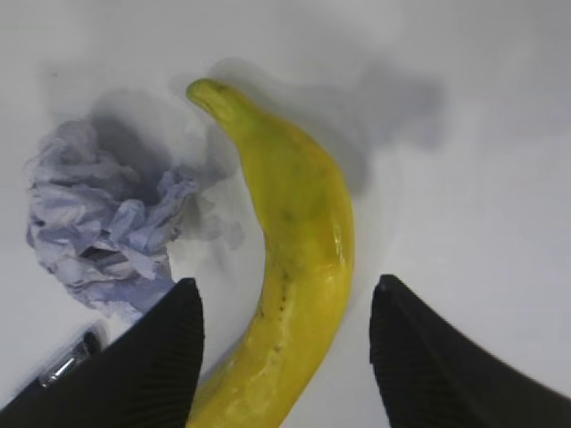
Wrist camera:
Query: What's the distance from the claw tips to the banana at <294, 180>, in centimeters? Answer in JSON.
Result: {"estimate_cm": 4.2}
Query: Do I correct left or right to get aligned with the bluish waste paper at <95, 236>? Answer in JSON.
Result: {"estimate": "left"}
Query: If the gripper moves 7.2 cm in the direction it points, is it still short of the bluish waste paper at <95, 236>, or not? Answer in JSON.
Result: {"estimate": false}
